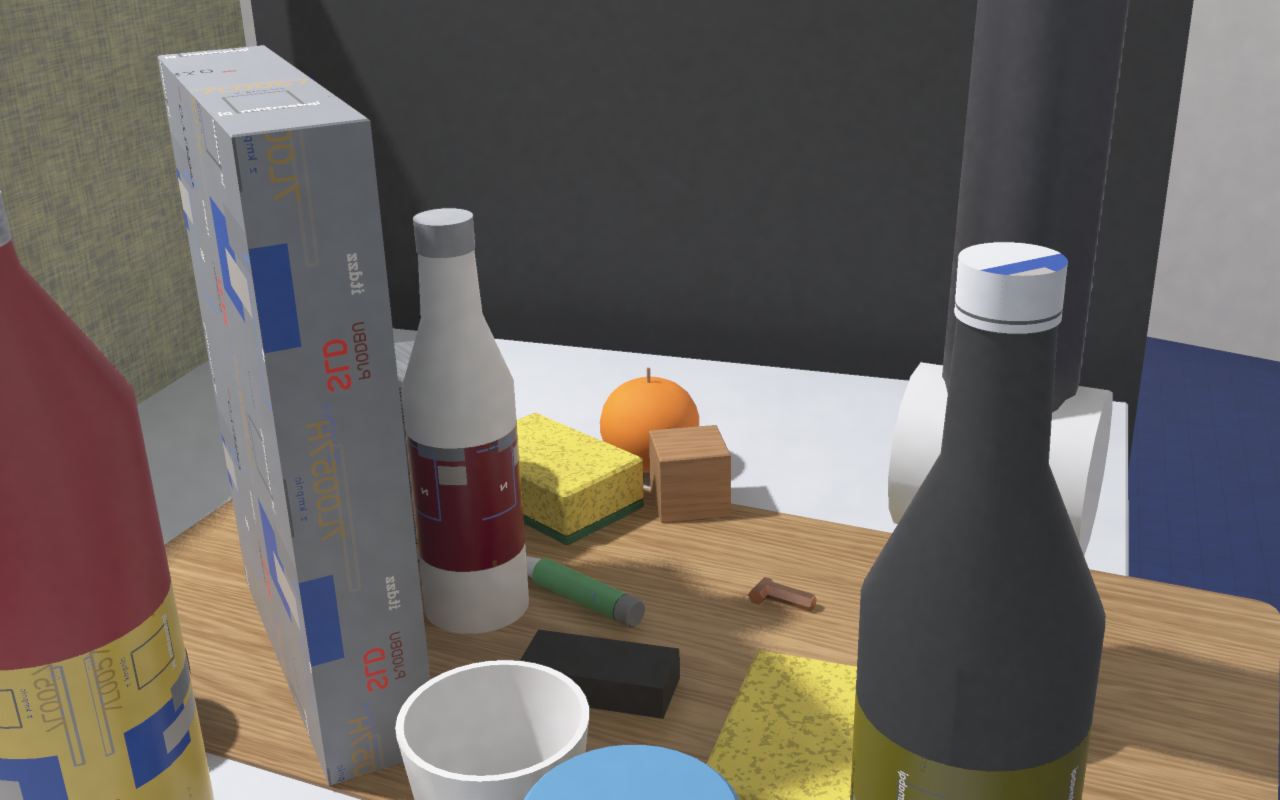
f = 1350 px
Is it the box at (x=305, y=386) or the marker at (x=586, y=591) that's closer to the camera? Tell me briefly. I'd say the box.
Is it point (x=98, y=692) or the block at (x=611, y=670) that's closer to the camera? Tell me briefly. I'd say point (x=98, y=692).
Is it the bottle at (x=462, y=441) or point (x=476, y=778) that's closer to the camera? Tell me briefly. I'd say point (x=476, y=778).
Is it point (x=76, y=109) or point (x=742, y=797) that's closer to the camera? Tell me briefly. I'd say point (x=742, y=797).
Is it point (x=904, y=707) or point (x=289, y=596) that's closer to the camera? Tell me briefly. I'd say point (x=904, y=707).
